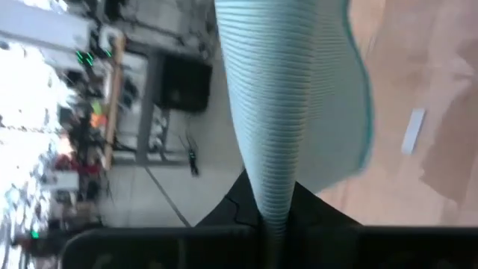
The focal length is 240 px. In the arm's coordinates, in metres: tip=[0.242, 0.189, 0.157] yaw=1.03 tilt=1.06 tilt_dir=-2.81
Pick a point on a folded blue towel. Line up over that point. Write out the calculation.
Folded blue towel: pixel (270, 196)
Where the gripper would land: (412, 186)
Gap right in the image ≈ 0.028 m, after correcting for the viewing angle (in raw pixels, the point is left of the landing spot)
Gap up in the image ≈ -0.008 m
Image right, in the arm's axes = (cos(yaw), sin(yaw)) = (cos(1.03), sin(1.03)) = (0.515, 0.857)
Image up, in the arm's axes = (-sin(yaw), cos(yaw)) = (-0.857, 0.515)
Move = gap right · image right + gap up · image up = 0.028 · (0.515, 0.857) + (-0.008) · (-0.857, 0.515) = (0.021, 0.020) m
Goal = tip + move = (0.242, 0.189) + (0.021, 0.020) = (0.263, 0.209) m
Length of the move = √(0.021² + 0.020²) = 0.029 m
Lined up already (within 0.02 m)? 0.029 ≥ 0.02, so no
